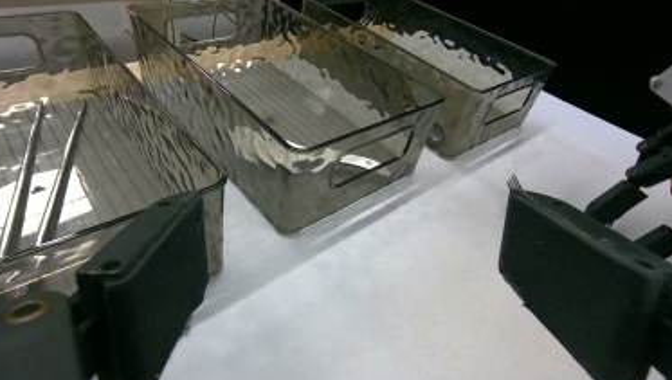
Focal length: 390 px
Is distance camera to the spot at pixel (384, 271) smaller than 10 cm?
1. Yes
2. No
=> 2
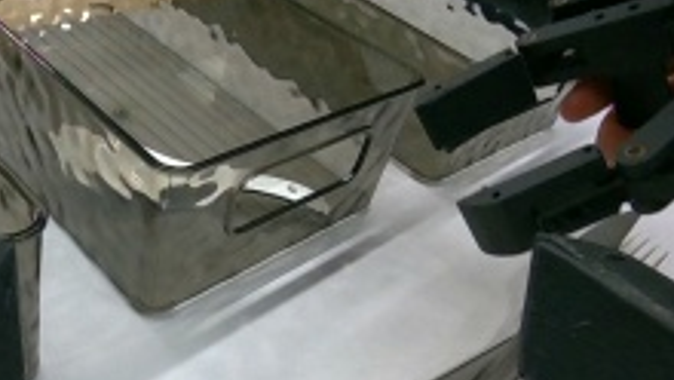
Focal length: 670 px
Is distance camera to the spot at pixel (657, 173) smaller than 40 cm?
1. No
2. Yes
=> 2
